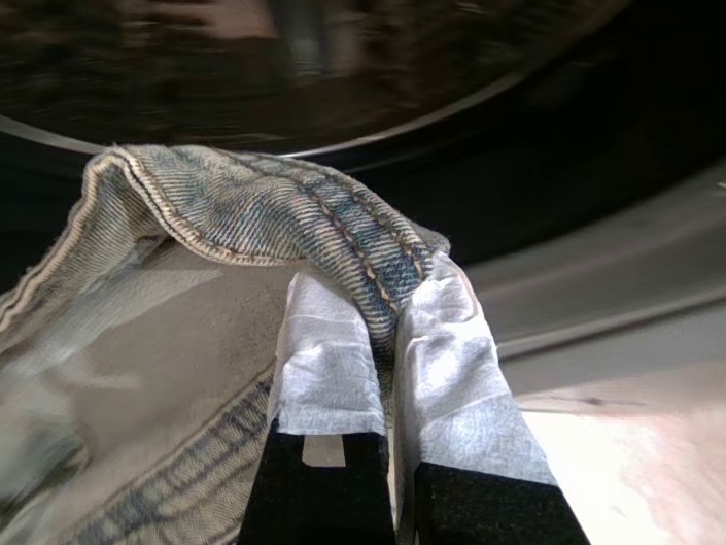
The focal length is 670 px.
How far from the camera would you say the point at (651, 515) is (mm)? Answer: Looks like 952 millimetres.
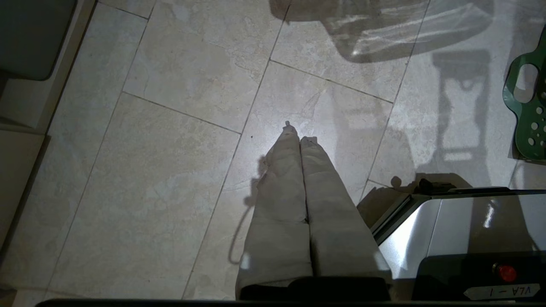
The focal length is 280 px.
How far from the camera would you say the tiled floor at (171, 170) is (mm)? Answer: Looks like 718 millimetres.
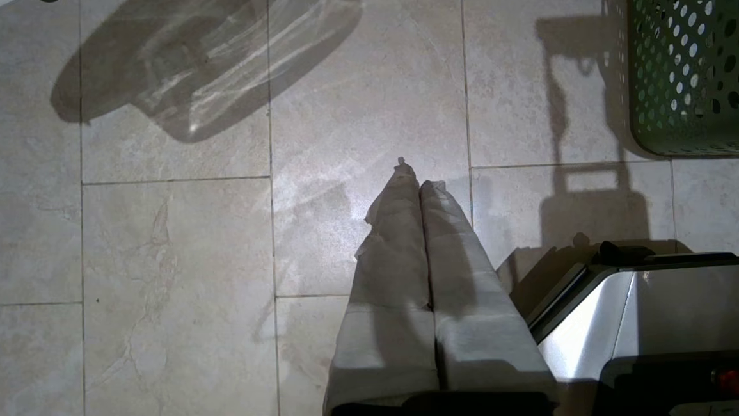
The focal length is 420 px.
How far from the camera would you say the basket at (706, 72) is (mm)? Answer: Looks like 486 millimetres.
